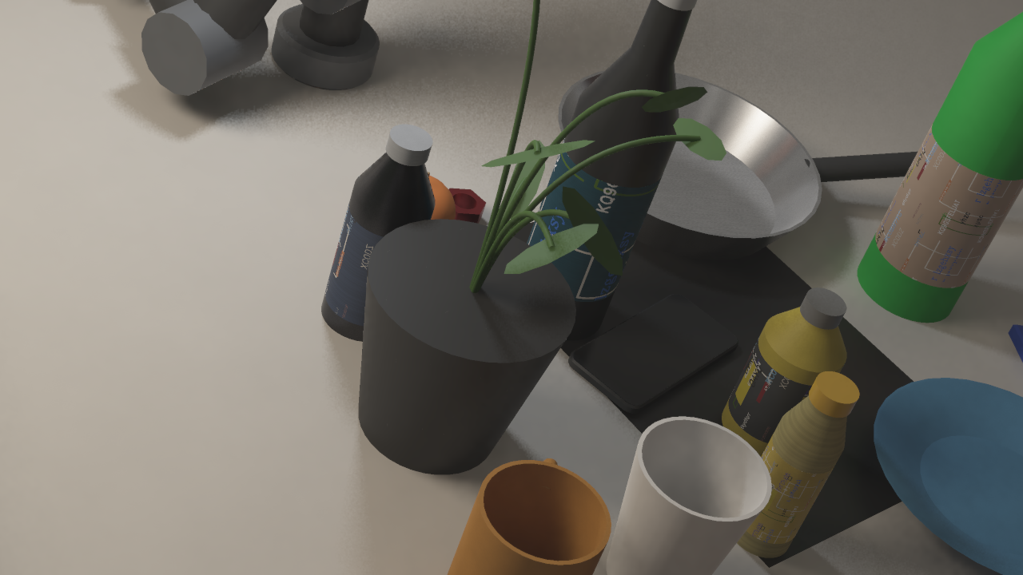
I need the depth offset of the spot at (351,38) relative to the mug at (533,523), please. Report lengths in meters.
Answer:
0.4 metres.
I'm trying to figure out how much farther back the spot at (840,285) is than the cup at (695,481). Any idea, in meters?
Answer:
0.3 metres.
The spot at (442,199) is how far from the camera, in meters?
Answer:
1.3 metres.
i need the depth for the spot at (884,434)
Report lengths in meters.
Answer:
1.3 metres.
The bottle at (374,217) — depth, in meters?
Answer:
1.2 metres.
